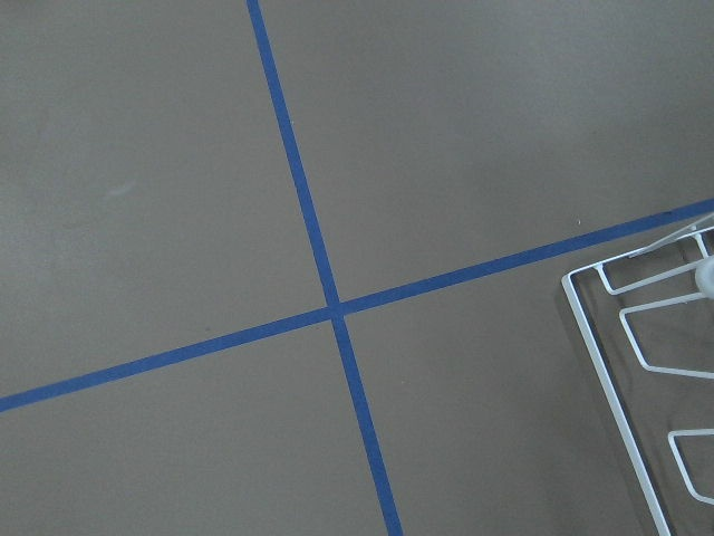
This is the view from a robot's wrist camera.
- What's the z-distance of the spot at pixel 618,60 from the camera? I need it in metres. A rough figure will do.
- The depth is 0.43 metres.
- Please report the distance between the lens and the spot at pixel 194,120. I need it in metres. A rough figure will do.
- It's 0.43 metres away.
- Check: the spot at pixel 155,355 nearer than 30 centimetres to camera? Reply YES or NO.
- NO.
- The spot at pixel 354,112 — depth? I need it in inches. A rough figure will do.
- The depth is 17 inches.
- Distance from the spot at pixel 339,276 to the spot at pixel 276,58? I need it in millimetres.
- Straight line: 197 millimetres.
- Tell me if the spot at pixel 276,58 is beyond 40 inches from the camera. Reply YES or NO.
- NO.
